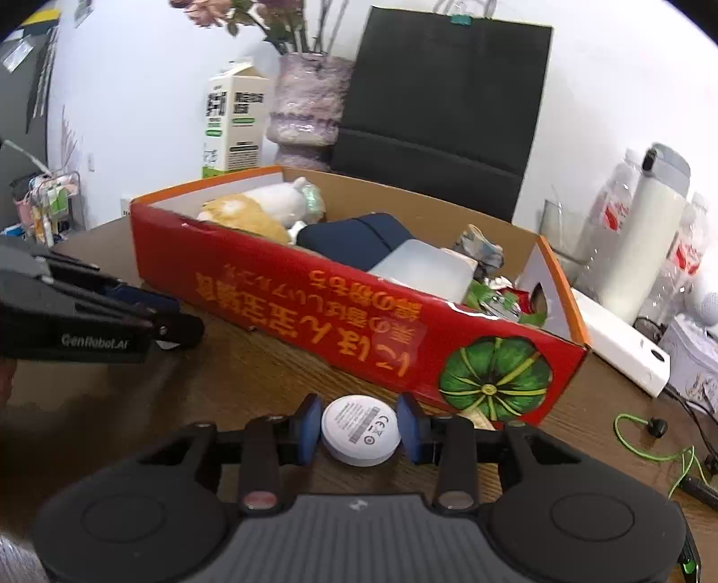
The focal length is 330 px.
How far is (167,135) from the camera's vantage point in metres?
0.717

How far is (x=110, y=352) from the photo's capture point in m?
0.112

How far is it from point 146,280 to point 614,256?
0.482 m

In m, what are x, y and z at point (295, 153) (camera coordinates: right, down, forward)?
(-0.099, -0.258, 0.451)

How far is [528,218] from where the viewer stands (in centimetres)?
44.2

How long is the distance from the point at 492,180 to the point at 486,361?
0.909 ft

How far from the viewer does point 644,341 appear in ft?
0.842

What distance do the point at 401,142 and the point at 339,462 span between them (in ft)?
1.258

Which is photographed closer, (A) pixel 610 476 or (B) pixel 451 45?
(A) pixel 610 476

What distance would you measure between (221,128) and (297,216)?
245mm

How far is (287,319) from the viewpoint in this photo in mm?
197

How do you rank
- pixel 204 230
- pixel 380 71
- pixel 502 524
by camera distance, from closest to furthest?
1. pixel 502 524
2. pixel 204 230
3. pixel 380 71

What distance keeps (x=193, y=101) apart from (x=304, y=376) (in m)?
0.829

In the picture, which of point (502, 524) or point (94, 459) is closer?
point (502, 524)

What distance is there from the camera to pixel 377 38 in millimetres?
324

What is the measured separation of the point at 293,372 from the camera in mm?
198

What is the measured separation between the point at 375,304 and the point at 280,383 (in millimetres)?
74

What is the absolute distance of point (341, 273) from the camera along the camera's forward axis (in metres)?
0.166

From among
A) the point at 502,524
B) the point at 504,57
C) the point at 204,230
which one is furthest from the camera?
the point at 504,57

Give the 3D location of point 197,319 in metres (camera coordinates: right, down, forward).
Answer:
(-0.101, -0.003, 0.189)

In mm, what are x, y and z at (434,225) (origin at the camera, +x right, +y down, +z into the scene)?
(81, -109, 353)

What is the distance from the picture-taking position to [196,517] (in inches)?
1.86

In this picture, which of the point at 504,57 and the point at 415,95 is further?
the point at 415,95
